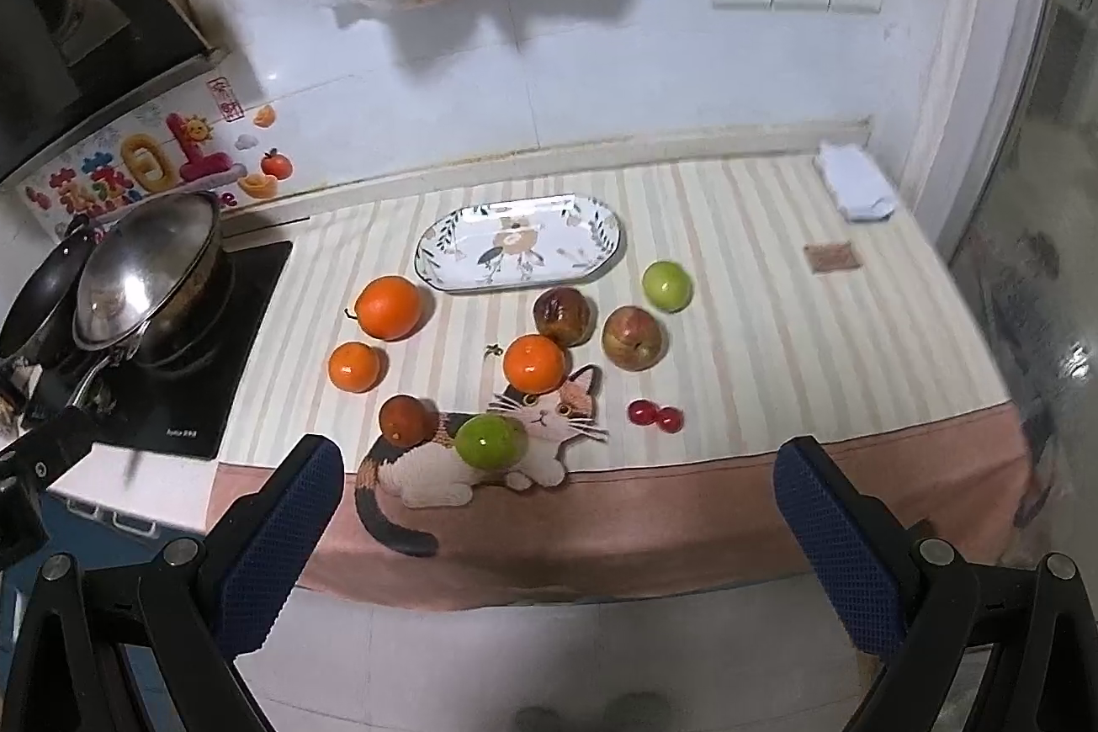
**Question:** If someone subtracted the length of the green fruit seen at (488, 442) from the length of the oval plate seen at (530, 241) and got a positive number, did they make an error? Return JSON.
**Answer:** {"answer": "no"}

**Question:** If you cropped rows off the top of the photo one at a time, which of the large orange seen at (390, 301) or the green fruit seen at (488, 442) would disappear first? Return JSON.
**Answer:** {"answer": "the large orange"}

